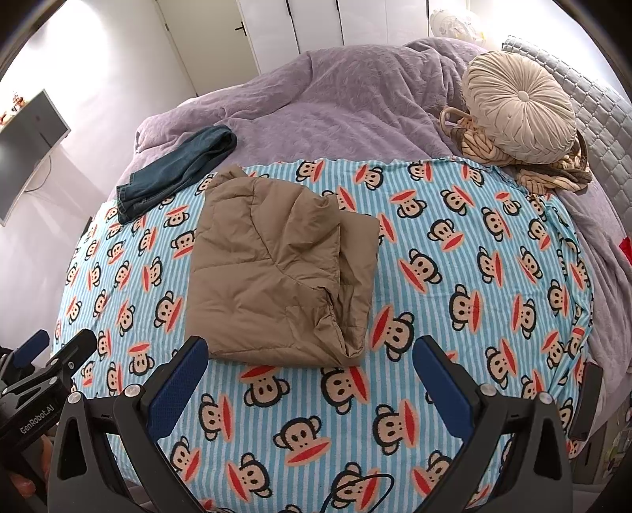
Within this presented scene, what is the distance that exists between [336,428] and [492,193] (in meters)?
0.60

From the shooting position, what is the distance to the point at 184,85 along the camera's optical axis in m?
1.89

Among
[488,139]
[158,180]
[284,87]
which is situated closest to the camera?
[488,139]

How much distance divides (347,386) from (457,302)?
235 mm

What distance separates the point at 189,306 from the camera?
12.91 inches

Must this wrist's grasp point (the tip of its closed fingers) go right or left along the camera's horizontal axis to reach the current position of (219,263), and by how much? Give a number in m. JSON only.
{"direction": "left", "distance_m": 0.131}

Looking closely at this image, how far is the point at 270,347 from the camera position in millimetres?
283

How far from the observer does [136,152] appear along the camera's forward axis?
847mm

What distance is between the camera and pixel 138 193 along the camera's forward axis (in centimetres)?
57.5

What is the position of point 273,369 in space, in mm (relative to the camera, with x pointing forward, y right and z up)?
(365, -56, -161)

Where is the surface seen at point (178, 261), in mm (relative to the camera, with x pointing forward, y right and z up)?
(482, -288, 18)

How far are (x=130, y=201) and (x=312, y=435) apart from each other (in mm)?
753

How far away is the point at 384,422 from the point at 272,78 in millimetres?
1142

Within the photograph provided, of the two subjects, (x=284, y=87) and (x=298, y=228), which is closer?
(x=298, y=228)

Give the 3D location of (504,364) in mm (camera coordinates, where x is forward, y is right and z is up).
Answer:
(292, 336, -163)

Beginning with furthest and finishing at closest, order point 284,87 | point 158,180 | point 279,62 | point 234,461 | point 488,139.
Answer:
point 279,62
point 284,87
point 158,180
point 488,139
point 234,461

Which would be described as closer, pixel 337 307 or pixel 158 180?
pixel 337 307

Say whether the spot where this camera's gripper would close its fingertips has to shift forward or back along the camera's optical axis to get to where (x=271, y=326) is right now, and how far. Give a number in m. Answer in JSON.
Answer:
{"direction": "forward", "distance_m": 0.166}

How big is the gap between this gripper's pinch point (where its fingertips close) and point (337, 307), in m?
0.18

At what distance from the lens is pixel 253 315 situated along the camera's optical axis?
299 mm

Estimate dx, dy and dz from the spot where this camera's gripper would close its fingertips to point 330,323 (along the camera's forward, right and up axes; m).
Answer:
(0.159, 0.026, -0.029)

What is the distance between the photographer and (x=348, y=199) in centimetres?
50.9

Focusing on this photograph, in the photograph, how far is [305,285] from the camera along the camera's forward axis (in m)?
0.30

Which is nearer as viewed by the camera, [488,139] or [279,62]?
[488,139]

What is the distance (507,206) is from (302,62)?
93.8cm

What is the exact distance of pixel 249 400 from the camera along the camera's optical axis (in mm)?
339

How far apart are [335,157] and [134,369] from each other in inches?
27.36
